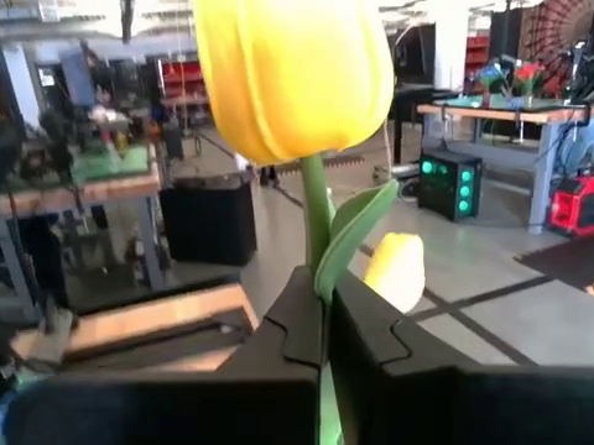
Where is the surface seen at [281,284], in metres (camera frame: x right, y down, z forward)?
(-0.104, 0.401, 2.579)

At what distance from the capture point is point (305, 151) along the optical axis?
9.0 centimetres

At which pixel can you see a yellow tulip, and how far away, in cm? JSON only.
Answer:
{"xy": [295, 67], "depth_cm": 8.3}

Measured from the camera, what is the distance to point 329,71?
8.5 cm

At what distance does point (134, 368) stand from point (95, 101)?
9.176ft

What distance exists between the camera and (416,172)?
13.021 feet

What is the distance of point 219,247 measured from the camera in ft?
9.185

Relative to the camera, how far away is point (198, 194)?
8.818ft

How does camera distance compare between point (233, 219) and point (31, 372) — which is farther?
point (233, 219)

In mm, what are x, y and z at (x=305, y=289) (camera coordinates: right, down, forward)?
(2, 15, 88)

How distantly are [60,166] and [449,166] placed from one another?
2.809 meters

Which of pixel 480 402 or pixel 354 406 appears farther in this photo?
pixel 354 406

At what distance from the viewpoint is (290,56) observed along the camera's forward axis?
3.24 inches

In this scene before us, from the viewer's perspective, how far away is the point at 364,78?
8.7 centimetres

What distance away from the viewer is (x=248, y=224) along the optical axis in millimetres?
2828

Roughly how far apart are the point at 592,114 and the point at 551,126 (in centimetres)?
27.1

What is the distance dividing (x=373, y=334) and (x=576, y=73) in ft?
12.081

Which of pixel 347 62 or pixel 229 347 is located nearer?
pixel 347 62
